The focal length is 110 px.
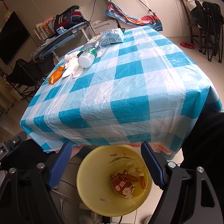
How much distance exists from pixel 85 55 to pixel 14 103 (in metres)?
3.871

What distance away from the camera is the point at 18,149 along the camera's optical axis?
263mm

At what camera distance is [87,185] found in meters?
0.293

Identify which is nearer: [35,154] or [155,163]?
[155,163]

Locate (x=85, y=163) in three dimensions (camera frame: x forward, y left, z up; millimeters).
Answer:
(307, 81, -161)

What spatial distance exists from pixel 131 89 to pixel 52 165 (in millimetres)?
142

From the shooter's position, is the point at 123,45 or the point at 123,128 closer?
the point at 123,128

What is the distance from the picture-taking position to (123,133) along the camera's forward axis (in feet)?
0.736

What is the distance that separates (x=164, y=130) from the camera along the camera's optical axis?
0.646 feet

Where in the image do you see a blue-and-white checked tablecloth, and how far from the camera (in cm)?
(123, 89), 16.8 cm

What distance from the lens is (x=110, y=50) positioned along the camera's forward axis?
319 millimetres

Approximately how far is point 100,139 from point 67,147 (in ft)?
0.554

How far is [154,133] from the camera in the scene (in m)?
0.210

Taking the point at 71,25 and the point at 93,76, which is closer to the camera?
the point at 93,76

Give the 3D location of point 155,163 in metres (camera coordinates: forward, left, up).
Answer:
(0.076, -0.036, -0.041)

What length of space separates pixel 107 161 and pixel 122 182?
151mm

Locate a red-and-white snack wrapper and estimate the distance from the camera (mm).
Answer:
(123, 187), 405 mm

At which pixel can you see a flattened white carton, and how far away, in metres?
(115, 36), 0.312 metres

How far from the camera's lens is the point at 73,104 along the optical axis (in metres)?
0.196

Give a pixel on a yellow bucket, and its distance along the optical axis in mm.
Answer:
(88, 174), 314 mm

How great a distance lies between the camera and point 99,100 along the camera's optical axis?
0.174 metres
